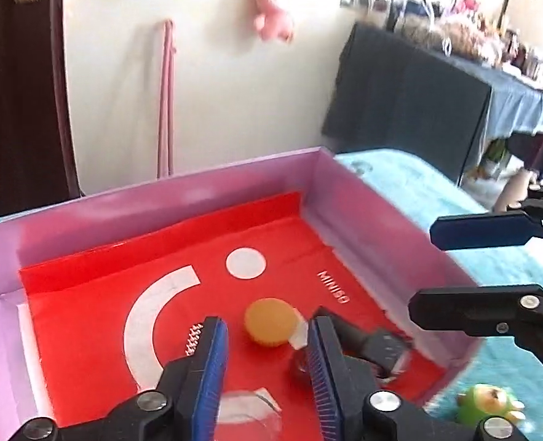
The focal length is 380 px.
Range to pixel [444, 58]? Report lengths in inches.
approximately 44.3 inches

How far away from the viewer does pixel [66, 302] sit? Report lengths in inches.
approximately 9.8 inches

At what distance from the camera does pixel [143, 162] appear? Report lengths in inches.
approximately 51.9 inches

